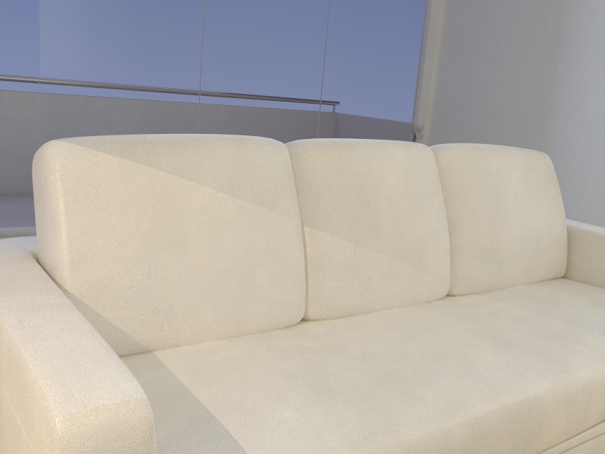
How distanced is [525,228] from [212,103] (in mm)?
2617

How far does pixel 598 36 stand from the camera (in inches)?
162

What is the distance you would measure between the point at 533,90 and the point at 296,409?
3964 mm

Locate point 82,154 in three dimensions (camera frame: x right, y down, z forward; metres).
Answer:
(-0.48, -0.16, 1.41)

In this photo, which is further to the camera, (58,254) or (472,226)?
(472,226)

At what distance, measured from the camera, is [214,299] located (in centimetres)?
152

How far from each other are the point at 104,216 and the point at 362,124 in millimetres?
3849

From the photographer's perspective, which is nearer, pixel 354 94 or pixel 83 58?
pixel 83 58

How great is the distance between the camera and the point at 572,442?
5.16 ft

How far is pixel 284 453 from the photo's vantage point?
1.10 metres

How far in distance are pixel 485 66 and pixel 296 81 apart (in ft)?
4.98

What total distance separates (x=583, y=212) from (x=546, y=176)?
85.6 inches

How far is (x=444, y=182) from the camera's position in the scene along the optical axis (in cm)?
208

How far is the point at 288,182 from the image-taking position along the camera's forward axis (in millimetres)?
1703

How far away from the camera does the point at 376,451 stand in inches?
45.7

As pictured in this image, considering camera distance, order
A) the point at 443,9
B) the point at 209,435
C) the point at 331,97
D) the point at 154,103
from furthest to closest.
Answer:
the point at 443,9, the point at 331,97, the point at 154,103, the point at 209,435

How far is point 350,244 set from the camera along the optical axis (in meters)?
1.77

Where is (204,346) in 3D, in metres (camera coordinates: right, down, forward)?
(-0.23, 0.28, 1.50)

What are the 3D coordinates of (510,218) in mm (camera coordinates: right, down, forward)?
(720, -29, 2179)

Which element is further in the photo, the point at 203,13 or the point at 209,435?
the point at 203,13

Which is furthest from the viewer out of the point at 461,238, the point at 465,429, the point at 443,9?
the point at 443,9

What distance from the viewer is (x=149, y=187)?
4.81ft

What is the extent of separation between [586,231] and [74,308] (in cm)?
191
